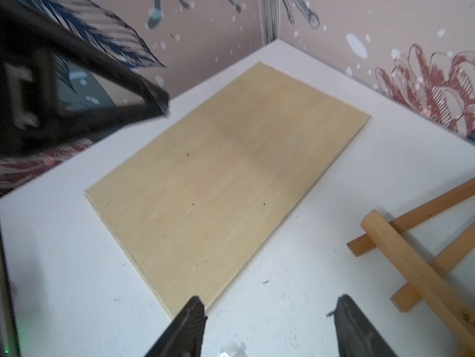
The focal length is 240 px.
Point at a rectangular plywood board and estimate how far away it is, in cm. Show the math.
Position in the image: (191, 205)
Edge pixels: (132, 261), (342, 102)
Size in the image = sqrt((342 - 132)^2 + (261 - 102)^2) = 263 px
Physical size: about 44.9 cm
Distance = focal length * physical size / size in the image = 240 * 44.9 / 263 = 41.0 cm
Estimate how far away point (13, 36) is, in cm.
9.8
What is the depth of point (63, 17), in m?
0.405
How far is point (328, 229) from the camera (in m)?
0.356
